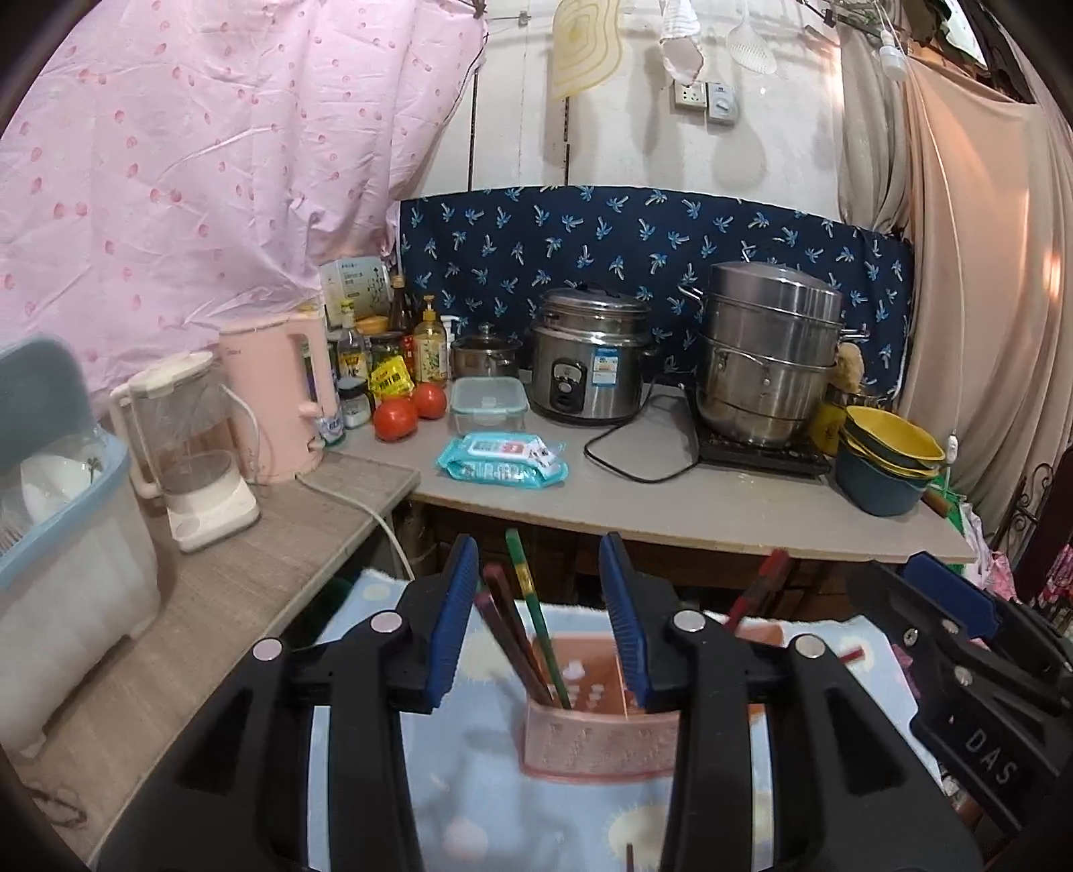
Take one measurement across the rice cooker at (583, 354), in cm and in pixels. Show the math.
True span ≈ 22.3 cm
Opposite edges: (533, 350), (641, 359)
Span in pixels = √((641 − 533)² + (359 − 350)²) = 108 px
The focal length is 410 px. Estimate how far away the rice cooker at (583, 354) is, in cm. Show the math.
Depth = focal length × true span ÷ span in pixels = 410 × 22.3 ÷ 108 = 84.7 cm
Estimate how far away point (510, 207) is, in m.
0.962
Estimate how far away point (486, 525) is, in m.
0.746
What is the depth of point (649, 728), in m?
0.201
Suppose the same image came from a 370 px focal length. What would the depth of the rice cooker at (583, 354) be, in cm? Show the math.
Depth = focal length × true span ÷ span in pixels = 370 × 22.3 ÷ 108 = 76.4 cm
